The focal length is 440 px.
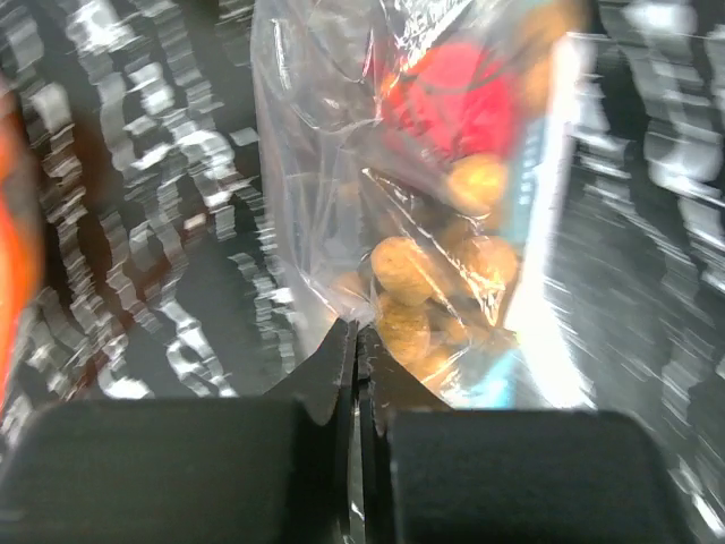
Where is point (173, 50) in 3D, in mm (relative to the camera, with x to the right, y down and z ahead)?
(-112, -133, 258)

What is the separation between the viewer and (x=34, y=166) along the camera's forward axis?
0.283 meters

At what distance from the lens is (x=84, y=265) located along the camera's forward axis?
283 millimetres

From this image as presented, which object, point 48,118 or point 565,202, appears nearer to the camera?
point 565,202

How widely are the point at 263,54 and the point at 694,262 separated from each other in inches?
9.96

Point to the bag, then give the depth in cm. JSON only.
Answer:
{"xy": [329, 204], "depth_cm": 24.7}

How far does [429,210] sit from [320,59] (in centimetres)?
10.2

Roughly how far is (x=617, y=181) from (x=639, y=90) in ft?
0.148

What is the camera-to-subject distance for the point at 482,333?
0.781 feet

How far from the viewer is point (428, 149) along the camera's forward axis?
234 mm

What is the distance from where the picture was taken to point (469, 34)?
0.740 feet

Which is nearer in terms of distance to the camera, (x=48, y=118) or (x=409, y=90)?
(x=409, y=90)

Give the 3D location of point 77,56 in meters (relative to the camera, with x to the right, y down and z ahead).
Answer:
(-0.177, -0.136, 0.270)

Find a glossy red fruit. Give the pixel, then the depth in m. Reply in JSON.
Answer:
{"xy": [460, 96], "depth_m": 0.229}

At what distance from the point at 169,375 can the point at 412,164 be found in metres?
0.198

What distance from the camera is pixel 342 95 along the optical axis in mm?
240

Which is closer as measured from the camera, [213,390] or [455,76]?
[455,76]

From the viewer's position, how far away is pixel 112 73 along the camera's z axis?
26.7 centimetres

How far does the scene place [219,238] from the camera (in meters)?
0.264
